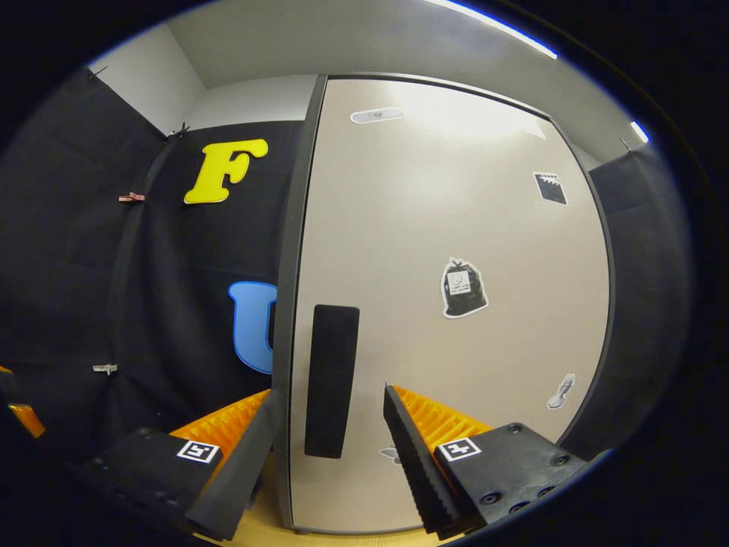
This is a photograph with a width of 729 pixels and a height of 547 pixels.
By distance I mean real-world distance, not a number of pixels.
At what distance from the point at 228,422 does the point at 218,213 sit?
0.71m

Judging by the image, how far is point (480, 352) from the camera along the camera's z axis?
176mm

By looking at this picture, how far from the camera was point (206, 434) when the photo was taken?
0.06 metres

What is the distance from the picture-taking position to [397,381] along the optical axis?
0.557ft

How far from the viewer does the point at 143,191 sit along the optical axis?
552 mm

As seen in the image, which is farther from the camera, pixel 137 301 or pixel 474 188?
pixel 137 301

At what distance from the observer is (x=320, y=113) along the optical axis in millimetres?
216

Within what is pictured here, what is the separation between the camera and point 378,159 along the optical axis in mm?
203

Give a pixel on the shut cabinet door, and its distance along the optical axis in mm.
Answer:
(449, 227), 193 mm

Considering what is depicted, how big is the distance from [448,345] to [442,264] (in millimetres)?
72

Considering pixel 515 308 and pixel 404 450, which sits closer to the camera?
pixel 404 450

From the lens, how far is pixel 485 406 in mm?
168

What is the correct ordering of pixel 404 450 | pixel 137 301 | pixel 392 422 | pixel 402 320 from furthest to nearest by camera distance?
pixel 137 301
pixel 402 320
pixel 392 422
pixel 404 450

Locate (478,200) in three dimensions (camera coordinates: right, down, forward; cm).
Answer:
(10.7, -7.5, 19.8)

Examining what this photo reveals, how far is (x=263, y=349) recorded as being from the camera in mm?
544

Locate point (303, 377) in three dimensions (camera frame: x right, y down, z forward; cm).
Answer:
(-4.5, 9.2, 16.7)

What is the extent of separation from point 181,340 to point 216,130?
2.939ft

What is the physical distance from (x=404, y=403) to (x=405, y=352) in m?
0.06
